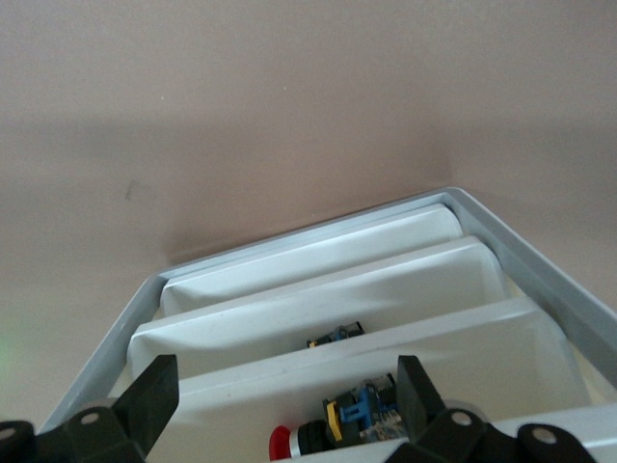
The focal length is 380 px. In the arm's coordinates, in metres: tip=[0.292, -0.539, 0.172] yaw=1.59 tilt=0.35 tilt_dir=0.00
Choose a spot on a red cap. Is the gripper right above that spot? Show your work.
Red cap: at (280, 438)
Spot straight below the gripper: (299, 218)
Offset right in the image ~ -0.009 m
Offset up in the image ~ -0.066 m
Image right, in the arm's axes = (cos(yaw), sin(yaw)) = (cos(1.59), sin(1.59)) = (-0.019, 1.000)
Image up, in the arm's axes = (-sin(yaw), cos(yaw)) = (-1.000, -0.019)
Move = offset right * image right + offset up * image up = -0.009 * (-0.019, 1.000) + (-0.066) * (-1.000, -0.019) = (0.066, -0.008) m
Target = tip + move = (0.292, -0.539) + (0.066, -0.008) = (0.358, -0.547) m
Length of the move = sqrt(0.066**2 + (-0.008)**2) = 0.066 m
Lined up (within 0.02 m)? 0.066 >= 0.02, so no
